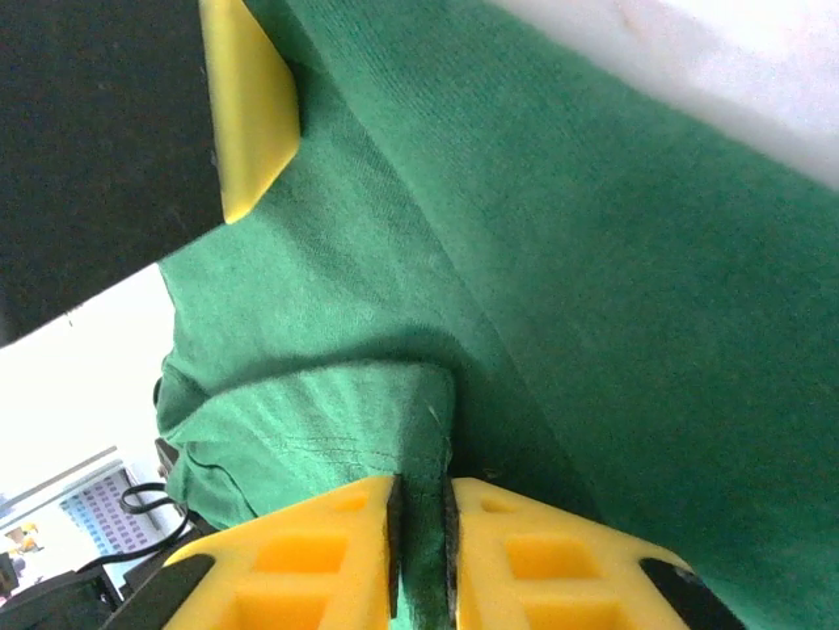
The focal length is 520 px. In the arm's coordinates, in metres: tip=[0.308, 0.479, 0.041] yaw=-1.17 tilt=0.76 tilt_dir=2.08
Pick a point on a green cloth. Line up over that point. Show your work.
Green cloth: pixel (493, 215)
Going straight down, the gripper lands at: (424, 499)
Offset right in the image ~ 0.000 m
Offset up in the image ~ 0.049 m
Image right, in the arm's axes = (cos(yaw), sin(yaw)) = (cos(-1.17), sin(-1.17)) = (0.390, -0.921)
Image up, in the arm's axes = (-sin(yaw), cos(yaw)) = (0.921, 0.390)
Move = offset right * image right + offset up * image up = 0.000 * (0.390, -0.921) + 0.049 * (0.921, 0.390) = (0.045, 0.019) m
Goal = tip + move = (0.308, 0.479) + (0.045, 0.019) = (0.353, 0.498) m
Length of the move = sqrt(0.045**2 + 0.019**2) = 0.049 m
Lined up to begin with (within 0.02 m)? 0.049 >= 0.02, so no
